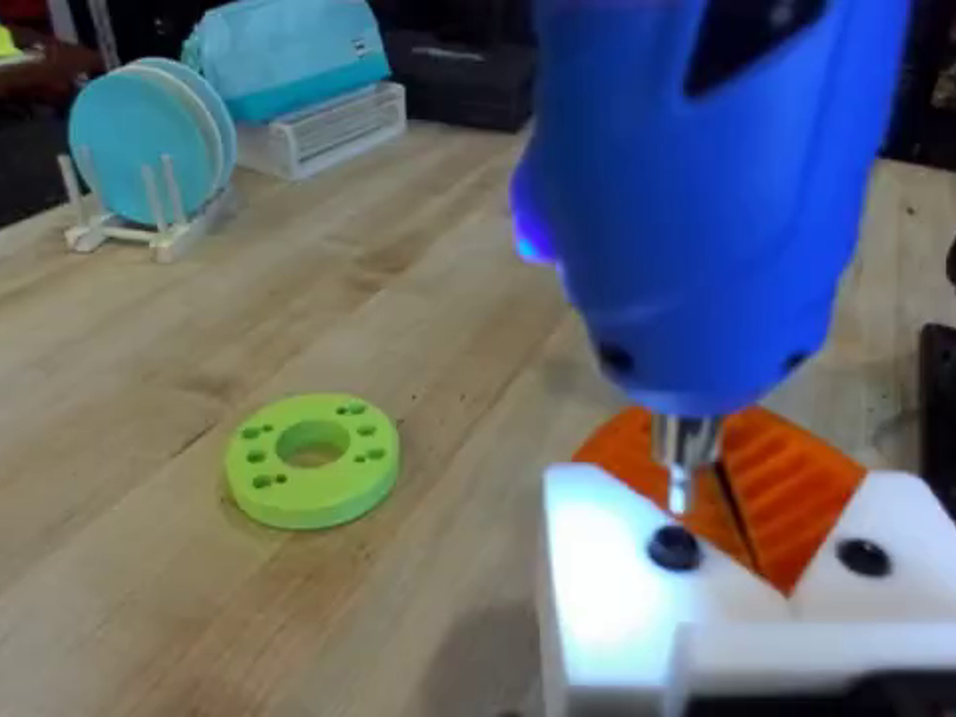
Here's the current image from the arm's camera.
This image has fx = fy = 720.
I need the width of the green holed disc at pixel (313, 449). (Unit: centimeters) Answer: 8.9 centimeters
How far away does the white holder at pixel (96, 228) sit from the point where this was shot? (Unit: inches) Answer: 23.1 inches
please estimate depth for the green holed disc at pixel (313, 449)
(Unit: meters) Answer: 0.408 meters
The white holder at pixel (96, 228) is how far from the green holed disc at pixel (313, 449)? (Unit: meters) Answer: 0.328 meters
